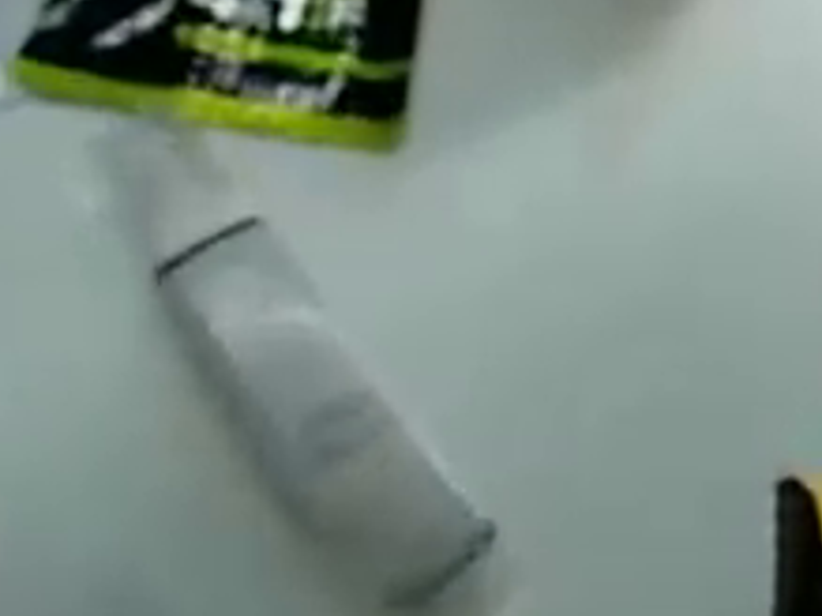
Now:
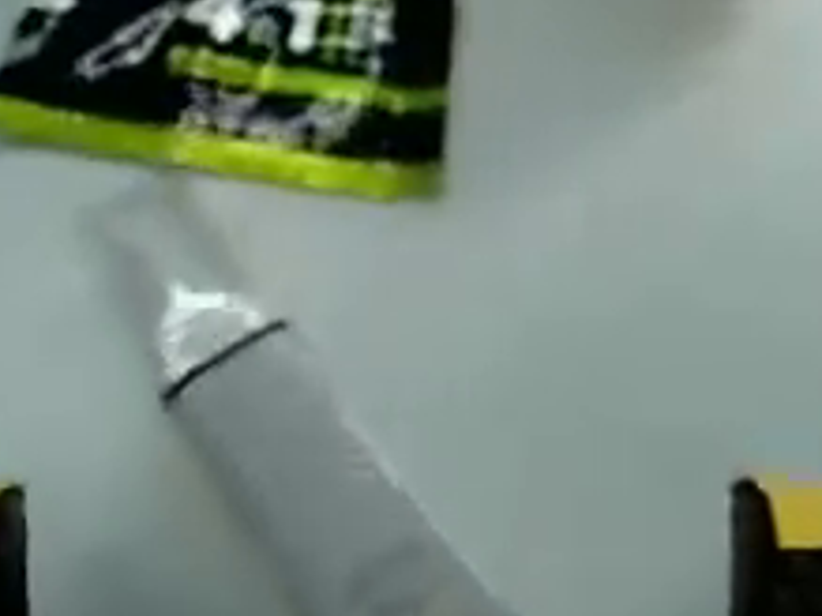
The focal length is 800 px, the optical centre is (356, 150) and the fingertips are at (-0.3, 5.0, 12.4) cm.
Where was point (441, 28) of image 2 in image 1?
[409, 13]
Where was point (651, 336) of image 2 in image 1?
[592, 274]
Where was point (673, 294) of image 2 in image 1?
[613, 241]
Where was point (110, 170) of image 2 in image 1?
[125, 121]
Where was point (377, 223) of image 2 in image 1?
[350, 167]
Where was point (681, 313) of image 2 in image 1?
[620, 258]
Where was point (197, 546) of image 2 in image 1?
[181, 437]
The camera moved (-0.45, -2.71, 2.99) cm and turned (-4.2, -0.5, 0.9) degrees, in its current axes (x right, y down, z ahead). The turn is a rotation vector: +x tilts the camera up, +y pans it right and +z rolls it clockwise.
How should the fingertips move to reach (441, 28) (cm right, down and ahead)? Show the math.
In image 1: (409, 13)
Lens distortion: small
Without the rotation = (409, 13) rotated by (4.2, 0.5, -0.9) degrees = (414, -49)
Shift in y = -49 - 28 = -77 px
Pixels from centre = -49 - 150 = -199 px
Depth = (focal length * move down - pixels from centre * move ahead) / shift = (800 * (-2.71) - (-199) * 2.99) / (-77) = (-2168 - (-595.01)) / (-77) = -1572.99 / (-77) = 20.4 cm
Right of the camera = (x - centre x) * depth / focal length = (441 - 356) * 20.4 / 800 = 2.2 cm
Down from the camera = (y - centre y) * depth / focal length = (28 - 150) * 20.4 / 800 = -3.1 cm
Offset = (right, down, depth) - fingertips = (2.2, -3.1, 20.4) - (-0.3, 5.0, 12.4) = (2.5, -8.1, 8.0) cm
Between the fingers? no
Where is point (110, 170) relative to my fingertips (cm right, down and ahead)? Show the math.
In image 1: (125, 121)
Lens distortion: small
Without the rotation = (125, 121) rotated by (4.2, 0.5, -0.9) degrees = (130, 66)
Shift in y = 66 - 170 = -104 px
Pixels from centre = 66 - 150 = -84 px
Depth = (focal length * move down - pixels from centre * move ahead) / shift = (800 * (-2.71) - (-84) * 2.99) / (-104) = (-2168 - (-251.16)) / (-104) = -1916.84 / (-104) = 18.4 cm
Right of the camera ≈ -5.9 cm
Down from the camera ≈ 0.5 cm
Offset = (right, down, depth) - fingertips = (-5.9, 0.5, 18.4) - (-0.3, 5.0, 12.4) = (-5.6, -4.5, 6.0) cm
Between the fingers? no
